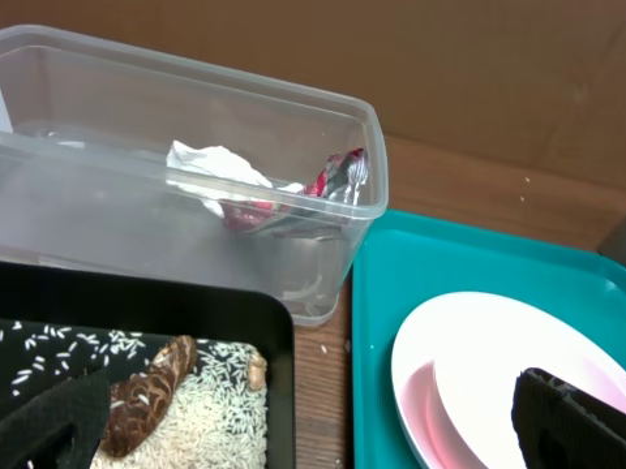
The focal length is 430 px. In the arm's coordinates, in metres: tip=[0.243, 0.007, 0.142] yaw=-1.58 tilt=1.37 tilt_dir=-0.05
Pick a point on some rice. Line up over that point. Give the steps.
Rice: at (209, 435)
Going straight down, the gripper lands: below the picture
Offset right in the picture ~ -0.023 m
Offset up in the picture ~ 0.058 m
Picture right, in the arm's axes = (cos(yaw), sin(yaw)) = (cos(-1.58), sin(-1.58)) = (-0.009, -1.000)
Picture up, in the arm's axes = (-sin(yaw), cos(yaw)) = (1.000, -0.009)
Move = offset right * picture right + offset up * picture up = -0.023 * (-0.009, -1.000) + 0.058 * (1.000, -0.009) = (0.058, 0.022) m
Goal = tip + move = (0.243, 0.007) + (0.058, 0.022) = (0.301, 0.029) m
Length of the move = sqrt(0.058**2 + 0.022**2) = 0.062 m
Already lined up (within 0.02 m)? 0.062 >= 0.02, so no
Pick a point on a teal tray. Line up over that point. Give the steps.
Teal tray: at (429, 258)
Going straight down, the gripper lands: below the picture
Offset right in the picture ~ 0.145 m
Offset up in the picture ~ 0.245 m
Picture right, in the arm's axes = (cos(yaw), sin(yaw)) = (cos(-1.58), sin(-1.58)) = (-0.009, -1.000)
Picture up, in the arm's axes = (-sin(yaw), cos(yaw)) = (1.000, -0.009)
Move = offset right * picture right + offset up * picture up = 0.145 * (-0.009, -1.000) + 0.245 * (1.000, -0.009) = (0.244, -0.147) m
Goal = tip + move = (0.243, 0.007) + (0.244, -0.147) = (0.487, -0.140) m
Length of the move = sqrt(0.244**2 + (-0.147)**2) = 0.285 m
Already lined up (within 0.02 m)? 0.285 >= 0.02, so no
